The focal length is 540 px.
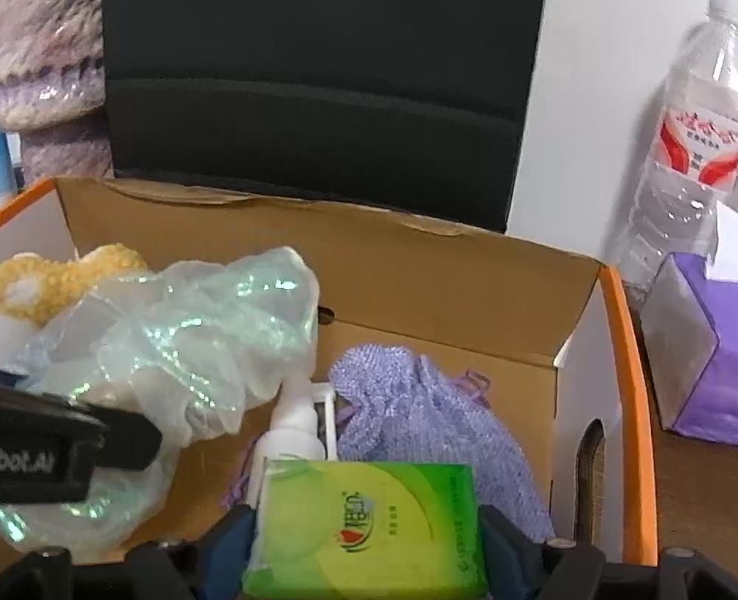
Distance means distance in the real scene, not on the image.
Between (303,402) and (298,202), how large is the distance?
108 mm

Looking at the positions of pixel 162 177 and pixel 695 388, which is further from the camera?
pixel 162 177

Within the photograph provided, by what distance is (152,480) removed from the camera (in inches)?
6.23

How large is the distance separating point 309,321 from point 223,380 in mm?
41

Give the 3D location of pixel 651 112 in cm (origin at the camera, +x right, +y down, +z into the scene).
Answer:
(18.9, -13.5, 32.0)

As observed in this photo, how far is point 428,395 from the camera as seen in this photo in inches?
8.32

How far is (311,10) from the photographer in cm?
24.2

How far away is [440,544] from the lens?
12.1 cm

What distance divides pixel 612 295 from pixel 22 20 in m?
0.400

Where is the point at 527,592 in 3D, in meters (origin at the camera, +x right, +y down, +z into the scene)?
(0.029, 0.051, 0.084)

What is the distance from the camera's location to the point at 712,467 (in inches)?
9.14

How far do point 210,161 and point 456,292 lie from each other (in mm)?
161

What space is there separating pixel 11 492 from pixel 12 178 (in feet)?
1.511

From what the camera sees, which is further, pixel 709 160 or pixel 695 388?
pixel 709 160

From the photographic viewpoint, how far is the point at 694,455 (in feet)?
0.784

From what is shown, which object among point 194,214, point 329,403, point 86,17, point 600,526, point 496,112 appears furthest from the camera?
point 86,17

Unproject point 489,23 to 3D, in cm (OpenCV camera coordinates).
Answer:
(5.3, -12.7, 22.0)

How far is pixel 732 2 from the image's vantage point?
8.92 inches

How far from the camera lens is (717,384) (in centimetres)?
22.4

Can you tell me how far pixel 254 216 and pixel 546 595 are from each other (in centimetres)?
24.3

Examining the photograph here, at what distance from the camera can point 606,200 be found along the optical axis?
367mm

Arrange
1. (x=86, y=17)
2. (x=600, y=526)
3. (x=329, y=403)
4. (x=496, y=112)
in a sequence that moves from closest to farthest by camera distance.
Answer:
1. (x=600, y=526)
2. (x=329, y=403)
3. (x=496, y=112)
4. (x=86, y=17)

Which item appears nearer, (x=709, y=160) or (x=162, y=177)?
(x=709, y=160)
